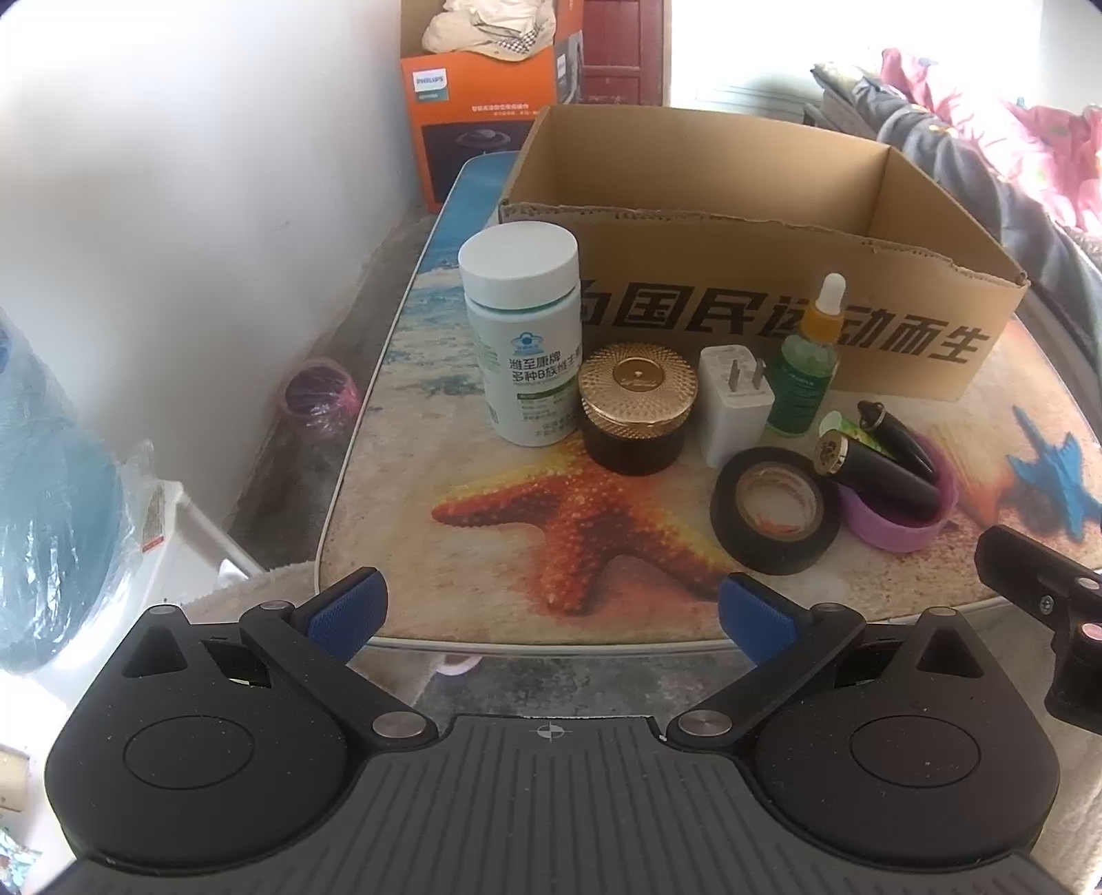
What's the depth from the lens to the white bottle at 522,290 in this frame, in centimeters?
Roughly 19.1 cm
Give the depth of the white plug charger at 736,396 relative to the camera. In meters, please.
Roughly 0.219 m
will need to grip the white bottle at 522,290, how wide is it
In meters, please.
Roughly 0.046 m
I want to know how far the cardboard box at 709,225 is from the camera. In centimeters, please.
Roughly 20.4 cm
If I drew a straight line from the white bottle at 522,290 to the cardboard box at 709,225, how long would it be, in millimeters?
Roughly 90 mm
